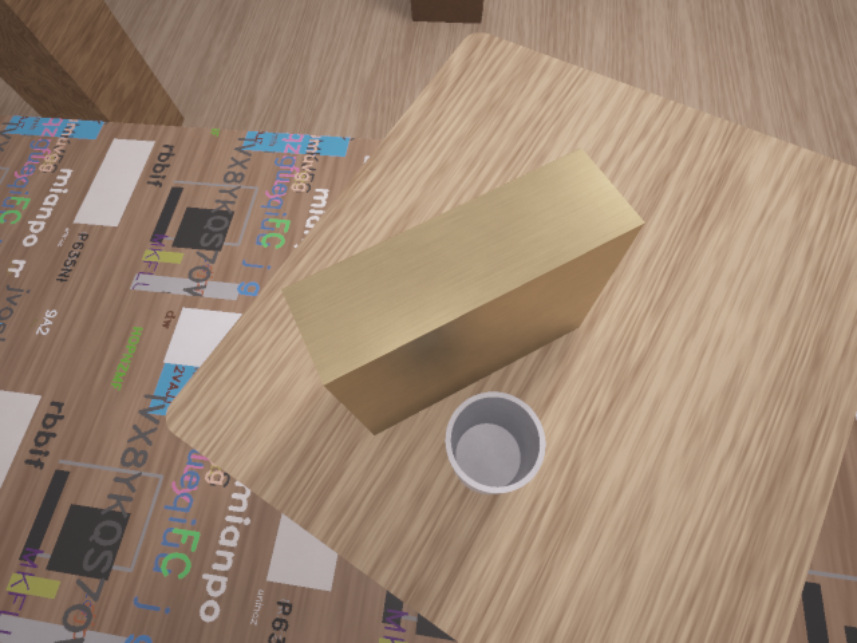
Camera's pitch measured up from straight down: 23°
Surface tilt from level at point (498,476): 0°
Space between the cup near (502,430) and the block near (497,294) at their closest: 21 mm
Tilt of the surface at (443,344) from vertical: 0°
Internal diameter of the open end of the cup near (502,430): 45 mm
